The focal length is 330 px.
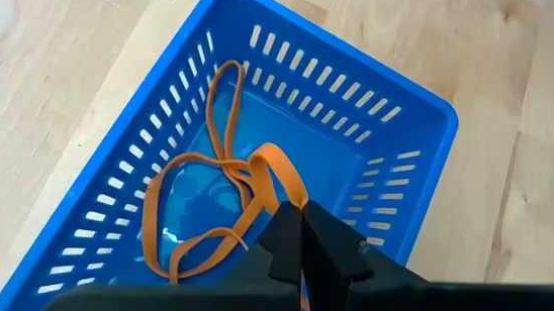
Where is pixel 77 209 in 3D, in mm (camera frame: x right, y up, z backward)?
(-64, -17, -101)

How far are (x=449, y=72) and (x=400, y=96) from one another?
3.75 inches

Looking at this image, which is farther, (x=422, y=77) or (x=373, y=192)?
(x=422, y=77)

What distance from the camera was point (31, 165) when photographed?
5.98 inches

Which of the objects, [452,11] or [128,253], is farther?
[452,11]

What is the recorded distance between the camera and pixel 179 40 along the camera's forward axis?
118mm

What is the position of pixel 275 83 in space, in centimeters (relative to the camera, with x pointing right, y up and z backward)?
(-0.1, 3.6, -16.5)

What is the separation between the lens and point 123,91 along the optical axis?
16.8cm

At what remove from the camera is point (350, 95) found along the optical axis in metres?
0.151

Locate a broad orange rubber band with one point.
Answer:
(280, 171)

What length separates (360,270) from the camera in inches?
2.44

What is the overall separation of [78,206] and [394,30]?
0.198 metres

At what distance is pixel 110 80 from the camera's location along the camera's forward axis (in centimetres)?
16.7

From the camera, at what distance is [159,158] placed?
0.144 metres

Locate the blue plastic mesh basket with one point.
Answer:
(386, 121)

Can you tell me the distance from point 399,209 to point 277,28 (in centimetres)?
8.9

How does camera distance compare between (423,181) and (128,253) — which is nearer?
(423,181)

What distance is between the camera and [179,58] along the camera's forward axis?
0.120 metres

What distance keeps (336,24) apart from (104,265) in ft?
0.589
